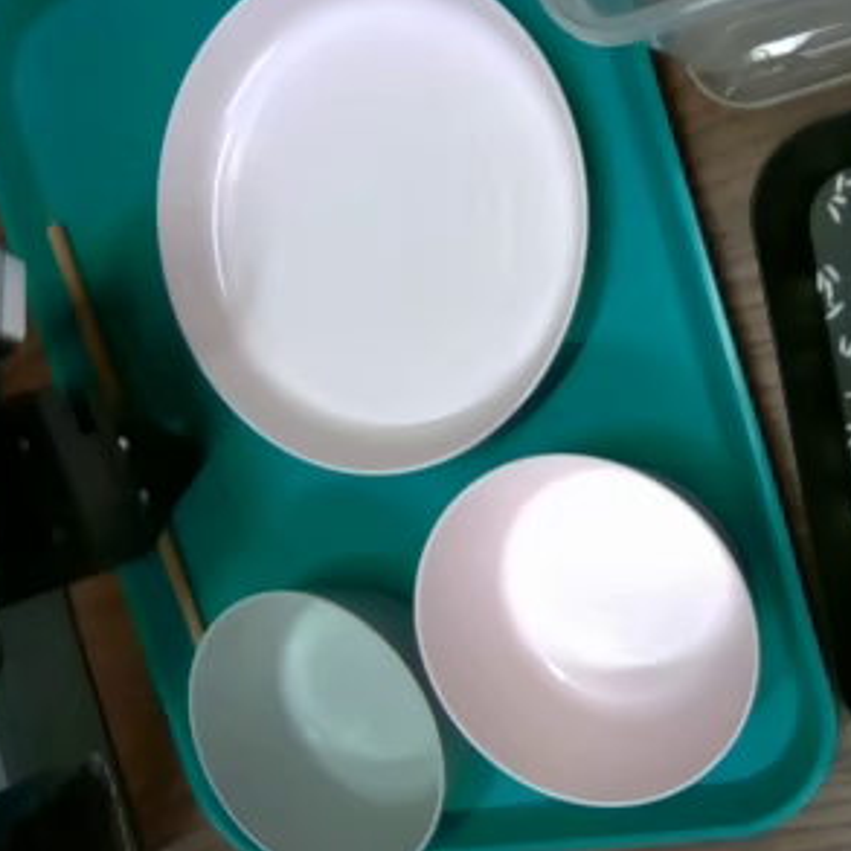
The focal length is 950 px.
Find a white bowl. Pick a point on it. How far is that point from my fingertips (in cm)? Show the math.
Where the fingertips would meet: at (553, 812), depth ≈ 9.5 cm
White bowl: at (585, 620), depth ≈ 35.1 cm
Ahead = object depth - fingertip depth = 35.1 - 9.5 = 25.6 cm
Right of the fingertips ≈ 1.1 cm
Down from the fingertips ≈ 2.2 cm
Straight-line distance = √(ahead² + right² + down²) = √(25.6² + 1.1² + 2.2²) = 25.7 cm
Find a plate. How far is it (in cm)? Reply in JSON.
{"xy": [373, 190], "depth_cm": 35.5}
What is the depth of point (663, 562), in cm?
33.5
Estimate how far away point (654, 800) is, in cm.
35.8
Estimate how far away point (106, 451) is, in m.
0.330
